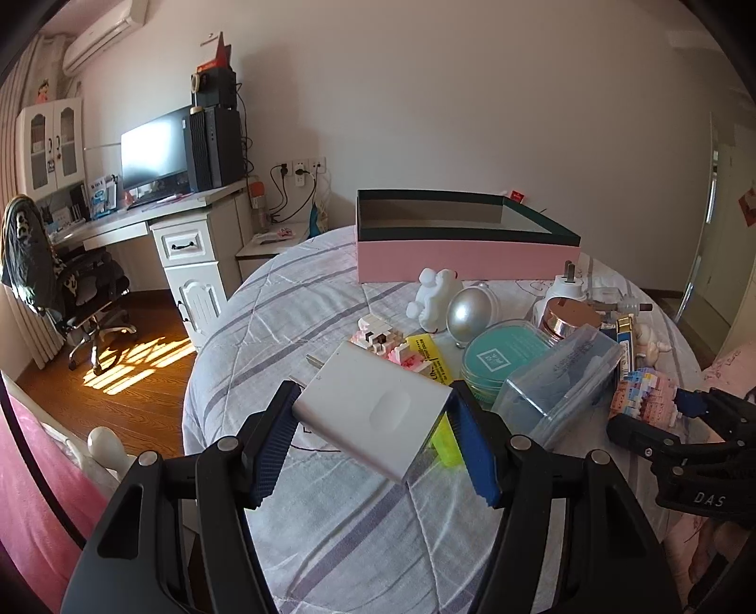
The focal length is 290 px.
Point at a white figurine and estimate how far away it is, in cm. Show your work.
Position in the image: (439, 286)
Edges: (422, 326), (446, 268)
Apparent span = √((446 - 422)² + (326 - 268)²) = 63 px
Real span ≈ 4.9 cm
Distance = focal length · real span / apparent span = 290 · 4.9 / 63 = 22.6 cm
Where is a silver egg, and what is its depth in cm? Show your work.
Position in the image: (471, 310)
Edges: (449, 330), (489, 295)
Apparent span = √((489 - 449)² + (330 - 295)²) = 53 px
Real span ≈ 3.9 cm
Distance = focal length · real span / apparent span = 290 · 3.9 / 53 = 21.3 cm
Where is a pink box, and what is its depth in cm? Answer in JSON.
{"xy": [408, 231], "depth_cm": 28.4}
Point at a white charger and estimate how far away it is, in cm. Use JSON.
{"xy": [376, 410], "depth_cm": 9.9}
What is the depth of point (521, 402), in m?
0.108
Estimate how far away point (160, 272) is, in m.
1.630
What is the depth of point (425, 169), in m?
1.346
